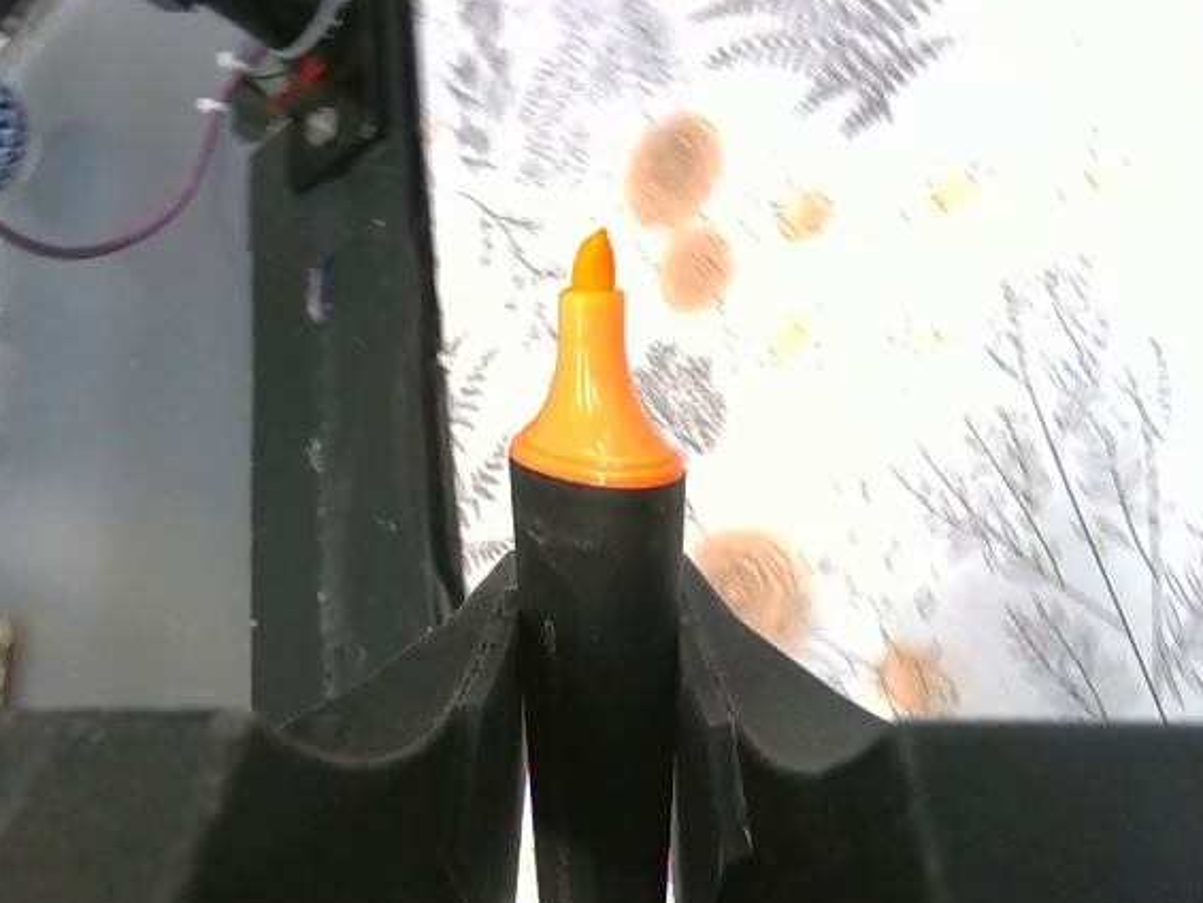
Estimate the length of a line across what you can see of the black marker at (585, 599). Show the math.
Physical size ≈ 2.0 cm
Edge pixels: (522, 599), (680, 599)
Size in the image = 680 − 522 = 158 px
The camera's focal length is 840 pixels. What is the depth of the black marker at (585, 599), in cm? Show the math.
Distance = focal length × physical size ÷ size in the image = 840 × 2.0 ÷ 158 = 10.6 cm
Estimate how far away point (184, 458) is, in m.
0.456
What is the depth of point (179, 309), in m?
0.489
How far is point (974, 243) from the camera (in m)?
0.222
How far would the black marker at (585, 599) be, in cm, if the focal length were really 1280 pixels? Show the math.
Distance = focal length × physical size ÷ size in the image = 1280 × 2.0 ÷ 158 = 16.2 cm
